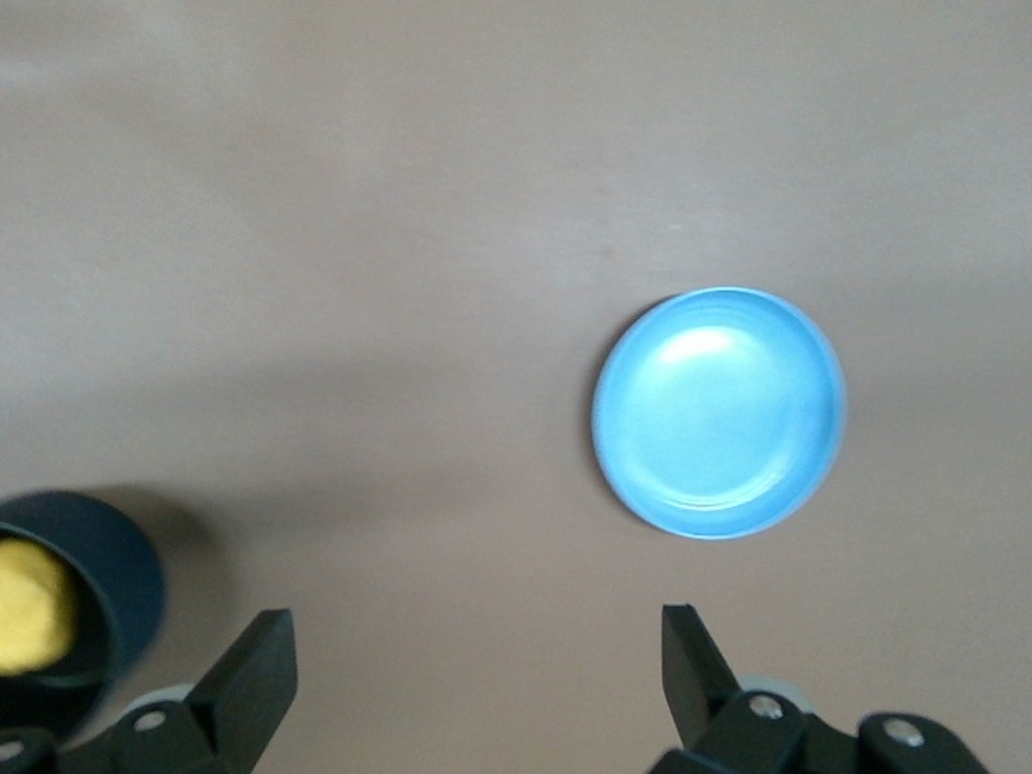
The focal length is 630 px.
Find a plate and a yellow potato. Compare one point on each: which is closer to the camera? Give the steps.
Plate: pixel (718, 410), depth ≈ 49.4 cm
Yellow potato: pixel (37, 589), depth ≈ 42.0 cm
Comparison: 42.0 < 49.4
Closer: yellow potato
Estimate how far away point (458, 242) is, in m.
0.465
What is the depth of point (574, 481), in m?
0.497
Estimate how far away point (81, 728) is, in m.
0.405
